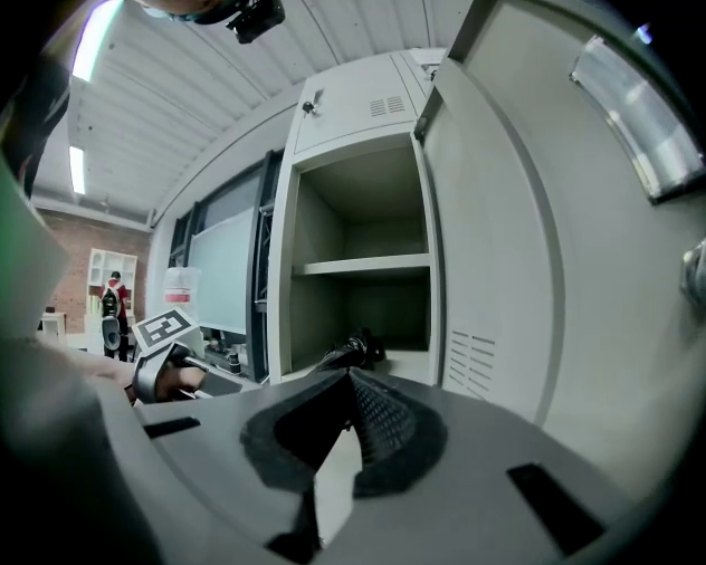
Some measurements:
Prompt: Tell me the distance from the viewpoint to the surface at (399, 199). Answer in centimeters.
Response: The surface at (399, 199) sits about 43.6 cm away.

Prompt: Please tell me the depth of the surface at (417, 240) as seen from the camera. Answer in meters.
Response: Approximately 0.553 m.

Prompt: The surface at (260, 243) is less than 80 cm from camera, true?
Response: no

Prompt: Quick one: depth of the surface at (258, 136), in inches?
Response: It's about 50.3 in away.

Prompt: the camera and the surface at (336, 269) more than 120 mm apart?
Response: yes

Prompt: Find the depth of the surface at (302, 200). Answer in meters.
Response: Roughly 0.348 m from the viewpoint.

